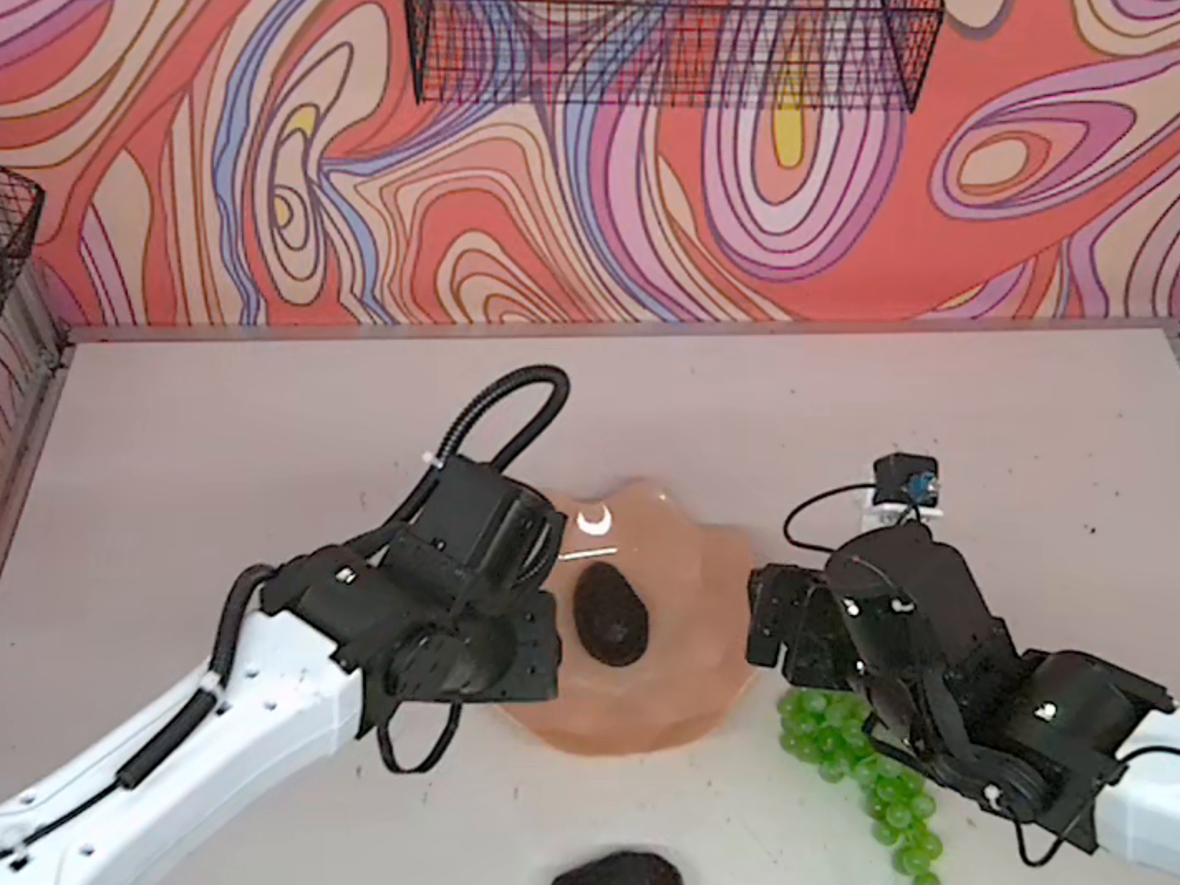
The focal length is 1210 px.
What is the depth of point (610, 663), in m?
0.978
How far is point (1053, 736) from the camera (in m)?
0.572
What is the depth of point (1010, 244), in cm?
120.8
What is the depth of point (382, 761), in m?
0.662
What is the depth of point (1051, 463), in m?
1.138
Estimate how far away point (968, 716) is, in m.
0.600
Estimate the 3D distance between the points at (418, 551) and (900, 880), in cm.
47.6
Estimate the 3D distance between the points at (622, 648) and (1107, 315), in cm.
68.8
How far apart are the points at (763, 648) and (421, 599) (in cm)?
25.5
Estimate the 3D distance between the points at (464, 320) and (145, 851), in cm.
85.5
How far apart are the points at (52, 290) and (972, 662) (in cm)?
99.1
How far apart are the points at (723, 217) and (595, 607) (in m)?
0.431
